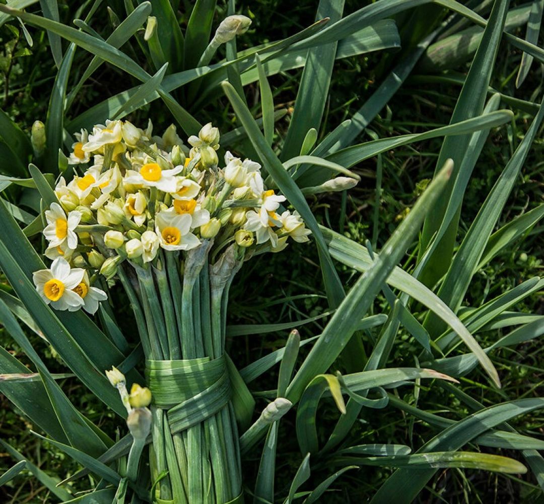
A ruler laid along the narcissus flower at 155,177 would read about 3.3 centimetres.
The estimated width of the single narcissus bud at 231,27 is 1.4 centimetres.
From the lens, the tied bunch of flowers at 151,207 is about 65.2 centimetres away.
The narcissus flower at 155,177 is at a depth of 64.4 centimetres.
